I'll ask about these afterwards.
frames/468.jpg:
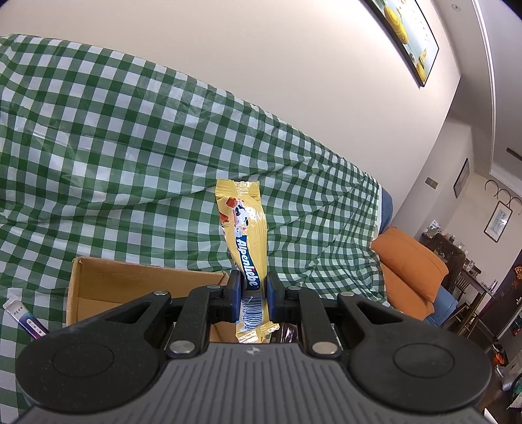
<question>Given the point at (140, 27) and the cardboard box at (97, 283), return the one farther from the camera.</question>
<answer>the point at (140, 27)</answer>
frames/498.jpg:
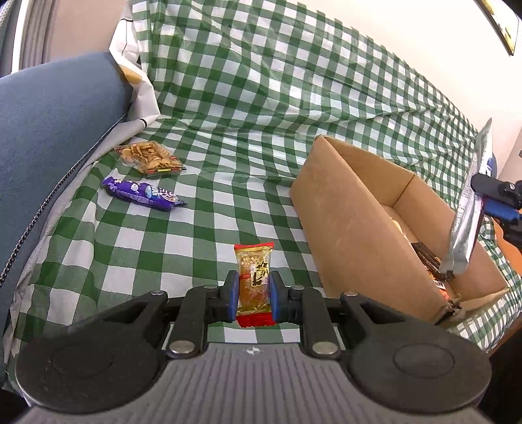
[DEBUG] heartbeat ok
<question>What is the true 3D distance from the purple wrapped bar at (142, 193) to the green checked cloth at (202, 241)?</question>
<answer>4.0 inches</answer>
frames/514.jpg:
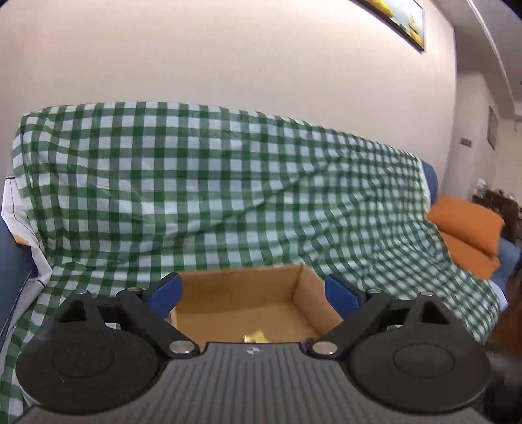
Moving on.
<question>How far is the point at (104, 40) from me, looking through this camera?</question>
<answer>19.5 inches</answer>
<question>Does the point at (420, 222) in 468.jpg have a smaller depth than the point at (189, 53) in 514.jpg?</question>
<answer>no</answer>
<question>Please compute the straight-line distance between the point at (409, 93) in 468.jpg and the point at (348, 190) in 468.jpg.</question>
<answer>32.6 inches</answer>
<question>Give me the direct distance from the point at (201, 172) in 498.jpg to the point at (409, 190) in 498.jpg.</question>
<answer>17.7 inches</answer>
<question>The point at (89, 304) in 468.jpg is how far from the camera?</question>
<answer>13.0 inches</answer>
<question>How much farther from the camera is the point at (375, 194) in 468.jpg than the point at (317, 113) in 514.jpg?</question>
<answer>12.8 inches</answer>
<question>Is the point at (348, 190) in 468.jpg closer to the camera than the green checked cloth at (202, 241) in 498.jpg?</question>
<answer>no</answer>
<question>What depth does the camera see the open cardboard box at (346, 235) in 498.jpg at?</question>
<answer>10.8 inches</answer>
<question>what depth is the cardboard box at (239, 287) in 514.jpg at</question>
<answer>17.9 inches</answer>
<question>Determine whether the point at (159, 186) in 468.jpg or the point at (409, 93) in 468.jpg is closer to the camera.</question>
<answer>the point at (159, 186) in 468.jpg</answer>
